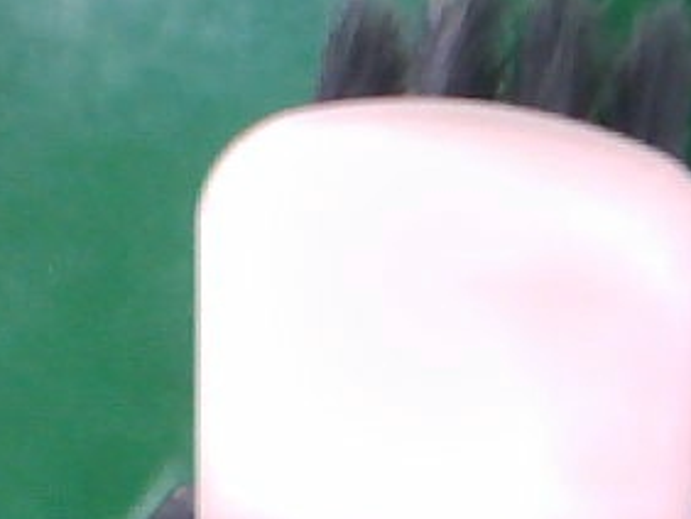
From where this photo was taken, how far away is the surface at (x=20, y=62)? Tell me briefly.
The surface at (x=20, y=62) sits 8 inches from the camera.
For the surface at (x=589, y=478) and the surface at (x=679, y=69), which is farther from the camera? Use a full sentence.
Of the surface at (x=589, y=478) and the surface at (x=679, y=69), the one with the larger depth is the surface at (x=679, y=69).
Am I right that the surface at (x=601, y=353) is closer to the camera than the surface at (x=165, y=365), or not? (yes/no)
yes
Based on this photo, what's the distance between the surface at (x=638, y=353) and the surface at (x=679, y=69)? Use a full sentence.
distance from the surface at (x=638, y=353) to the surface at (x=679, y=69) is roughly 4 inches
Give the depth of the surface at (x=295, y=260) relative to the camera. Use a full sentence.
Judging by eye, the surface at (x=295, y=260) is 3 inches from the camera.
